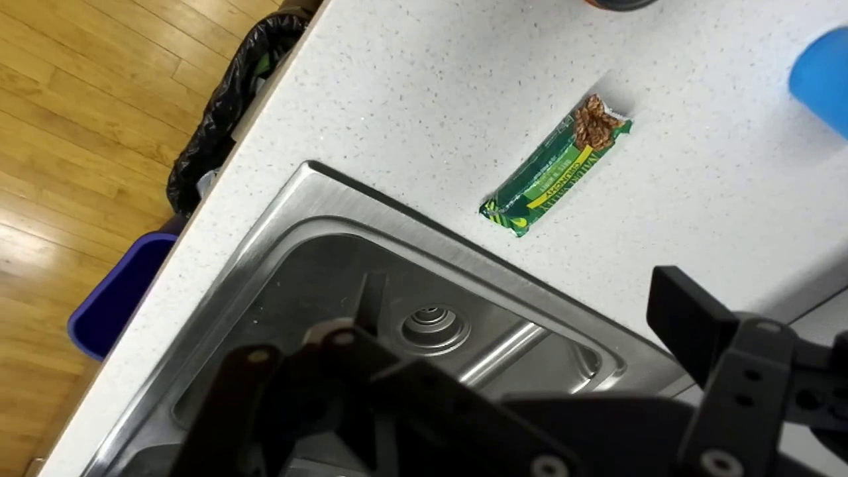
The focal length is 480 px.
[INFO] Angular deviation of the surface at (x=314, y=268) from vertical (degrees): 70
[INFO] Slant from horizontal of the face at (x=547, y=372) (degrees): 62
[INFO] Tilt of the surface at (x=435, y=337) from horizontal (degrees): 31
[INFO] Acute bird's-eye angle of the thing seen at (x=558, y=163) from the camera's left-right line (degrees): 50
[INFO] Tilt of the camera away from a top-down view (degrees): 40
